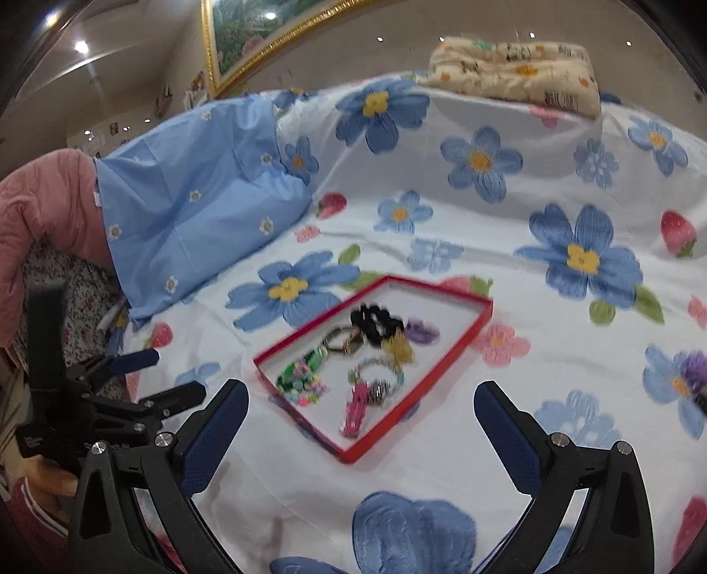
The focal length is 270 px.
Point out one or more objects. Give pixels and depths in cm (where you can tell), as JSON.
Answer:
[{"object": "red-rimmed tray", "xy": [442, 348]}, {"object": "purple flower clip", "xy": [694, 366]}, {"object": "pink clip", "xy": [355, 408], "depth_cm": 27.1}]

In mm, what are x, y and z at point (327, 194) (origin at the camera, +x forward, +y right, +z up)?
(776, -96, 328)

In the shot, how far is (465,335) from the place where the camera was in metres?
0.311

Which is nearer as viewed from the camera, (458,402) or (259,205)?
(458,402)

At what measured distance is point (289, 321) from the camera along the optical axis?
451 millimetres

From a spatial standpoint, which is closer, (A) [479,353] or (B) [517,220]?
(A) [479,353]

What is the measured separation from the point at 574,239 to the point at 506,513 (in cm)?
51.8

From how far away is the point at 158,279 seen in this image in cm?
58.4

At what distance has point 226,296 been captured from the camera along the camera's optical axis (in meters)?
0.564

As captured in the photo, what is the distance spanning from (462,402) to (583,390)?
0.149 metres

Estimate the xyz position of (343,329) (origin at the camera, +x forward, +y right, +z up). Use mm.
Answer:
(415, -25, -41)

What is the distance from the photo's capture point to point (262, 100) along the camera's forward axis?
2.667 ft

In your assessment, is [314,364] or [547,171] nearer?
[314,364]

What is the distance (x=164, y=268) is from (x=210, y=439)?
2.334 ft

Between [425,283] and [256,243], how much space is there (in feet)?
1.658

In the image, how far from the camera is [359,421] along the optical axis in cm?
25.9

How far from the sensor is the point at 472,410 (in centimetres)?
25.0

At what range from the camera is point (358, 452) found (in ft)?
0.734
